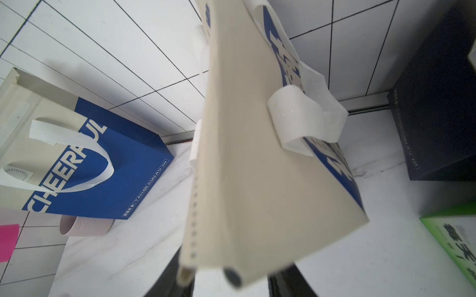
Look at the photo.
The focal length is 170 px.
Q: Was the camera aimed too far right to have the white handle at x=47, y=132 centred? Format: JSON
A: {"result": "yes"}
Q: After a horizontal flip of this photo, the gripper would be on which side of the white handle at x=47, y=132: right or left? Format: JSON
A: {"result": "left"}
